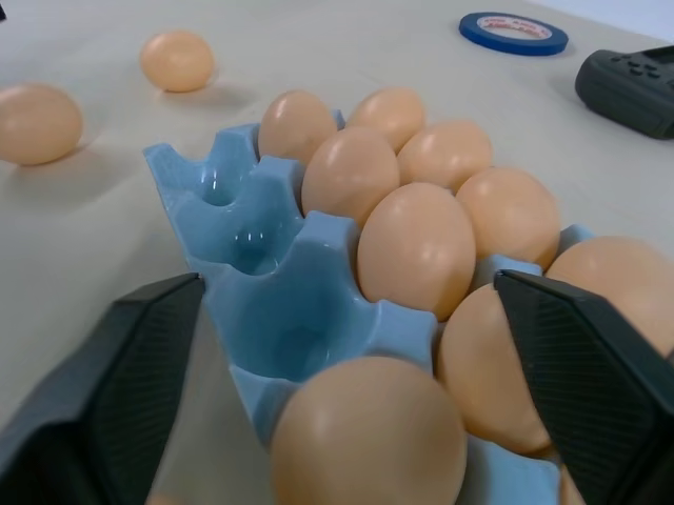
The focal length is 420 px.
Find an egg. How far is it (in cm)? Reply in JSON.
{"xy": [371, 433], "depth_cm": 8.9}
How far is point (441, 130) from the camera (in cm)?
19.5
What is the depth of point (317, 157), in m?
0.18
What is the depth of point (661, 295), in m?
0.14
